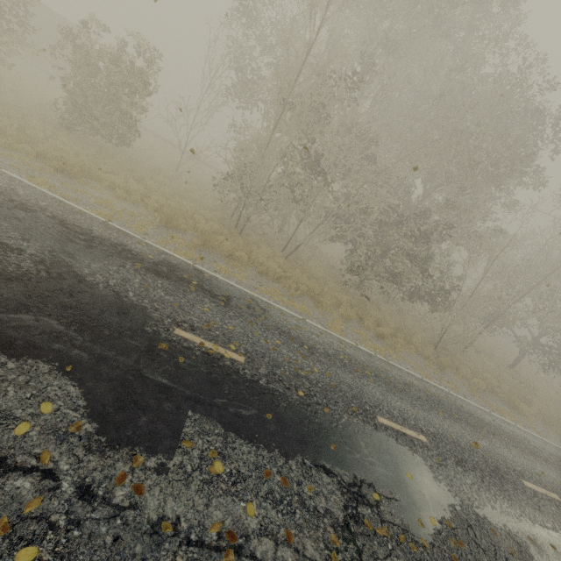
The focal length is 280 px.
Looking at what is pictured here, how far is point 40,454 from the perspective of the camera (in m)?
2.88

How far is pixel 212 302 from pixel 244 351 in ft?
5.67

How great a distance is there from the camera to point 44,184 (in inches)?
320

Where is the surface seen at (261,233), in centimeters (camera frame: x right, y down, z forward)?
(-112, -279, 1667)

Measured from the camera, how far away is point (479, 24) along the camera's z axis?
13.2 m

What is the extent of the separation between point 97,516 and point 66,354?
2.09 metres

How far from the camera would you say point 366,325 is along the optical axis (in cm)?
1289

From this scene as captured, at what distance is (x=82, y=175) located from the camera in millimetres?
10477

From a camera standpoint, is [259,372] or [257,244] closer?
[259,372]

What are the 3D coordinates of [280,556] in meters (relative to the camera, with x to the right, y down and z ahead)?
(0.01, 3.18, 3.24)

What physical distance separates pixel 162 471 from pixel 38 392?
5.74 ft

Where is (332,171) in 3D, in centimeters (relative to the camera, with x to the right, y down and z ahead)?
(236, -494, 1269)

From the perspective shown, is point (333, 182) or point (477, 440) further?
point (333, 182)

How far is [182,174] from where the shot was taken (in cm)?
1930

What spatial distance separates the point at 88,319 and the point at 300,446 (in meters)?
4.07

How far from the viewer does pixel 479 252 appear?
15797 mm

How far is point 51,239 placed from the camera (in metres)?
5.87

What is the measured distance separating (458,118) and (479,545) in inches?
573

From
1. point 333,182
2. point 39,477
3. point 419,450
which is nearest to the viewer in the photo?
point 39,477

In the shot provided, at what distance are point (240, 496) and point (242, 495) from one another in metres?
0.03

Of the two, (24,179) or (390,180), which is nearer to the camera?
(24,179)

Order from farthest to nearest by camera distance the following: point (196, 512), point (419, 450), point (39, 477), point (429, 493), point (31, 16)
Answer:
1. point (31, 16)
2. point (419, 450)
3. point (429, 493)
4. point (196, 512)
5. point (39, 477)

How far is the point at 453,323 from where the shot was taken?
14.5 meters
